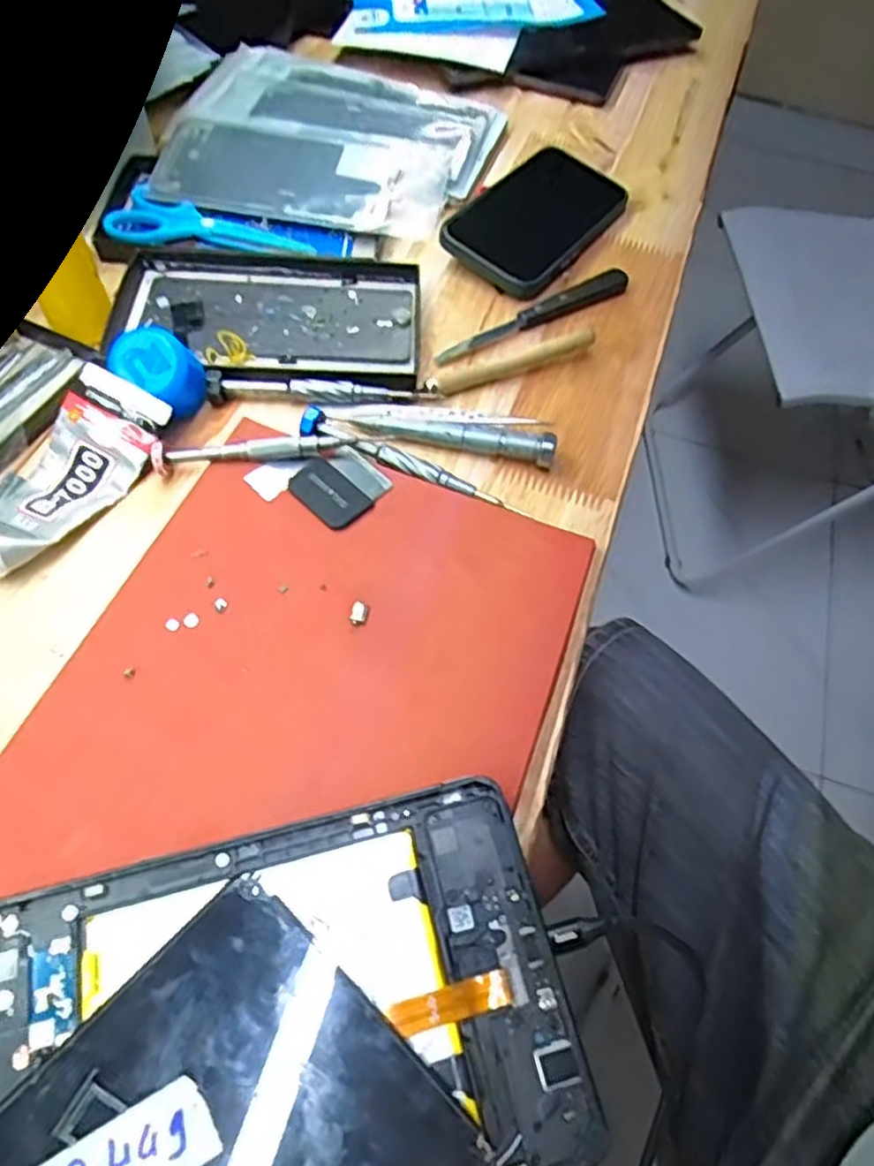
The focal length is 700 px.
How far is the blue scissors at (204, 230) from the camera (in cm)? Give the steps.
Opposite edges: (105, 236), (312, 245)
Actual size across the line of sight ~ 13.2 cm
Apparent size = sqrt((312 - 105)**2 + (245 - 236)**2) = 207 px
Distance = focal length * actual size / apparent size = 700 * 13.2 / 207 = 44.6 cm
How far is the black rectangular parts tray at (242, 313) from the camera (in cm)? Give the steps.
Opposite edges: (112, 307), (419, 328)
Actual size across the line of sight ~ 18.1 cm
Apparent size = sqrt((419 - 112)**2 + (328 - 307)**2) = 308 px
Distance = focal length * actual size / apparent size = 700 * 18.1 / 308 = 41.1 cm
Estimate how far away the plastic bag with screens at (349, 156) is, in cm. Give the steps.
Opposite edges: (176, 111), (478, 179)
Actual size across the line of sight ~ 21.7 cm
Apparent size = sqrt((478 - 176)**2 + (179 - 111)**2) = 310 px
Distance = focal length * actual size / apparent size = 700 * 21.7 / 310 = 49.0 cm
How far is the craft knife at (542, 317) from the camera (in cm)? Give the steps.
Opposite edges: (437, 356), (628, 280)
Actual size across the line of sight ~ 12.7 cm
Apparent size = sqrt((628 - 437)**2 + (356 - 280)**2) = 206 px
Distance = focal length * actual size / apparent size = 700 * 12.7 / 206 = 43.2 cm
